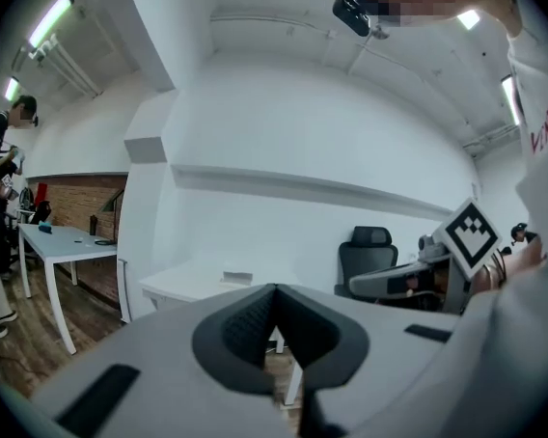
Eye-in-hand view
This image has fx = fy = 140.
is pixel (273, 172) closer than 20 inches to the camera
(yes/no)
no
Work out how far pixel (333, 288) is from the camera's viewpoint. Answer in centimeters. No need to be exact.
114 centimeters
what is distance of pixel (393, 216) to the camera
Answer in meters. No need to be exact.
1.25 meters
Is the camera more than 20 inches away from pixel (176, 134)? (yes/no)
yes
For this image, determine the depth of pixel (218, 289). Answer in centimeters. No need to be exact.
63 centimeters
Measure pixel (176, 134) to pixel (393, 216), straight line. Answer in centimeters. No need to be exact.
215 centimeters
